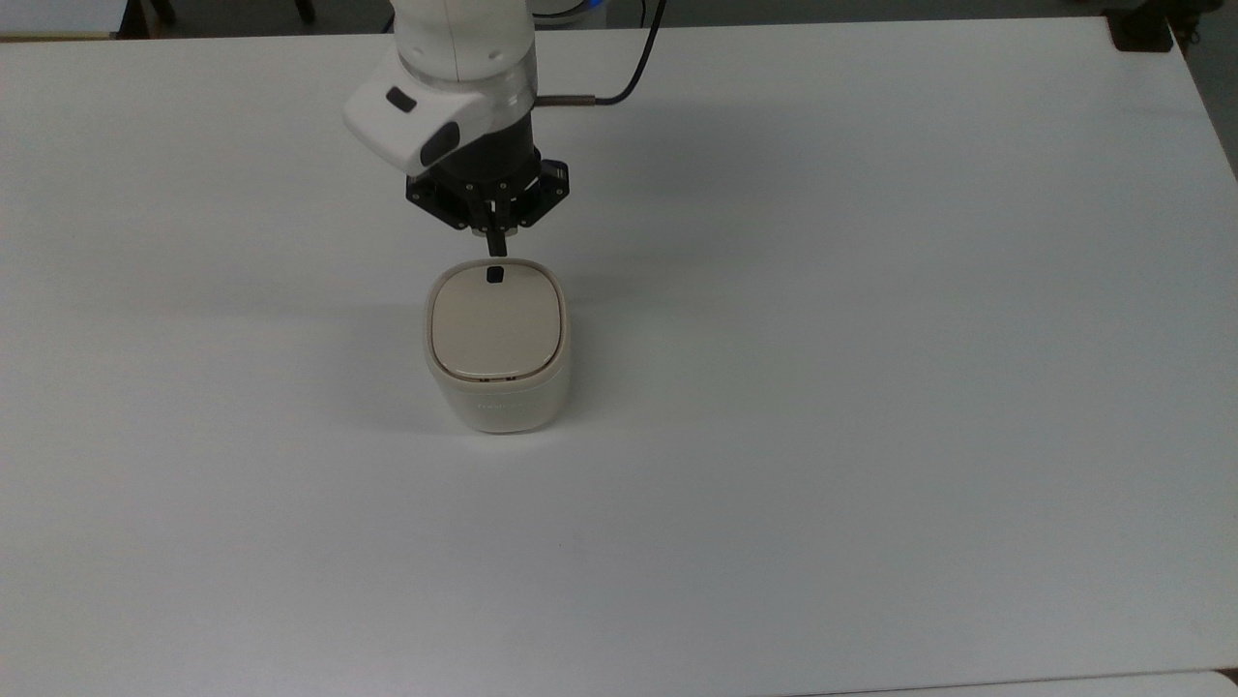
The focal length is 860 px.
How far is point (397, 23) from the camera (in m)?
0.517
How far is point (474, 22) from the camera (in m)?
0.490
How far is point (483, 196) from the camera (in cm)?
66.7
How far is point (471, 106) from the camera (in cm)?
53.4
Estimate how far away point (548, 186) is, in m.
0.669
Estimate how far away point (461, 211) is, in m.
0.693
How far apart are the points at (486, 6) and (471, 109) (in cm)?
7.0
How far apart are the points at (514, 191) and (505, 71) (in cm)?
14.3
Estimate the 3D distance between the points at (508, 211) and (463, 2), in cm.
21.7
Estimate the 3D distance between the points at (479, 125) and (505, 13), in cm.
7.7
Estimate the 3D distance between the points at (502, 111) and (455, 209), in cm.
15.8
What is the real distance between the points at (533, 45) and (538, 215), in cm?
16.7
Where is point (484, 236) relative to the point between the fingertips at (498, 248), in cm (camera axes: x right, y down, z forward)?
-0.8, -0.7, -2.7
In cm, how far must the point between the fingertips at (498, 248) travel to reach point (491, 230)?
3.5
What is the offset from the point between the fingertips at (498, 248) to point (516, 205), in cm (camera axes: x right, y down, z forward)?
2.1, -2.9, -4.4
